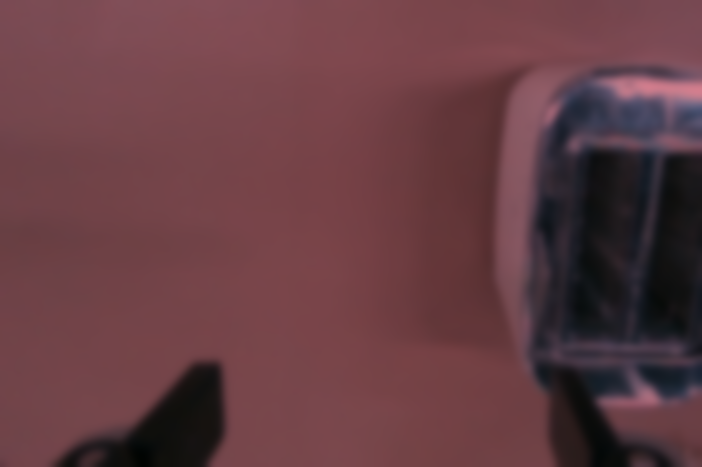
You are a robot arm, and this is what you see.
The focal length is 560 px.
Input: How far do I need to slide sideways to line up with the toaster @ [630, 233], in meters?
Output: right: 0.155
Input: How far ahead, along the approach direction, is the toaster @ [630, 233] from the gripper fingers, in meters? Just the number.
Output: 0.225
